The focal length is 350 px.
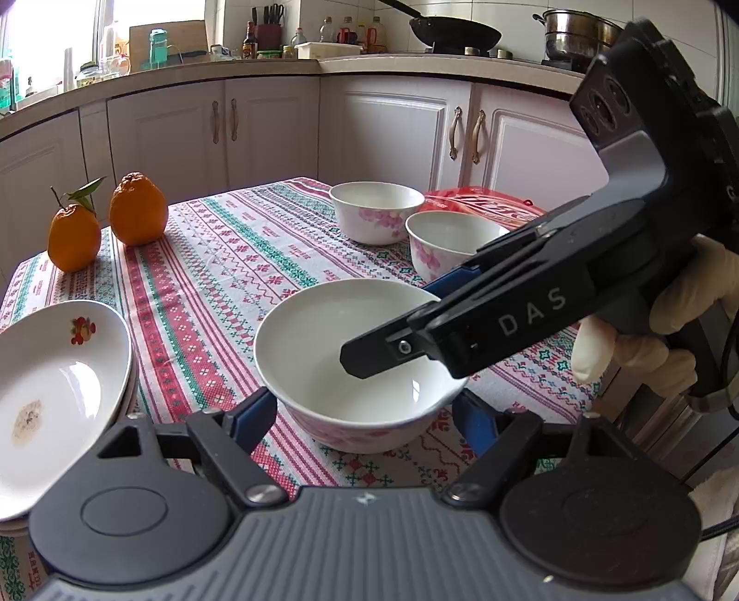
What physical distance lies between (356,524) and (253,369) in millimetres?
187

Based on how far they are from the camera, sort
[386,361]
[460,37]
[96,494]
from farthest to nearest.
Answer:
[460,37], [386,361], [96,494]

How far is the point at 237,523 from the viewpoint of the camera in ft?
0.164

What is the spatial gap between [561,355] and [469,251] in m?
0.149

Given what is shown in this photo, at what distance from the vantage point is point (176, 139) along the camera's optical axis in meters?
0.833

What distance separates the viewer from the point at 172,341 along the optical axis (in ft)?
0.771

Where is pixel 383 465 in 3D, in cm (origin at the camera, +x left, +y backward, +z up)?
(-0.9, -17.0, -8.2)

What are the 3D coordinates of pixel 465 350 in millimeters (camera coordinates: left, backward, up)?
(-29, -96, -11)

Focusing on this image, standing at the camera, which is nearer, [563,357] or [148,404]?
[148,404]

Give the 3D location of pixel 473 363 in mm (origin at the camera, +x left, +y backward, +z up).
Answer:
(-31, -97, -15)

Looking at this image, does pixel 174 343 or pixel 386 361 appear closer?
pixel 386 361

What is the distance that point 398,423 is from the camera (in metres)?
0.122

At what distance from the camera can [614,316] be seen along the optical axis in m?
0.111

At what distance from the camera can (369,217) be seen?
34.3 centimetres

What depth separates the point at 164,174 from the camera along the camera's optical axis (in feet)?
2.830

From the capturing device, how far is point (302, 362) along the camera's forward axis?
186 mm

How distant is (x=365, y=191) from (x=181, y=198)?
81.3 centimetres

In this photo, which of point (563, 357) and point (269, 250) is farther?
point (269, 250)

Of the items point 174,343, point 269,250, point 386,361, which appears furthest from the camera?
point 269,250

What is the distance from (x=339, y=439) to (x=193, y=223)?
0.406 m

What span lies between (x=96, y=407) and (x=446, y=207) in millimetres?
548

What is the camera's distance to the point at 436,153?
33.63 inches

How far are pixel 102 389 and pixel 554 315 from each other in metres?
0.253
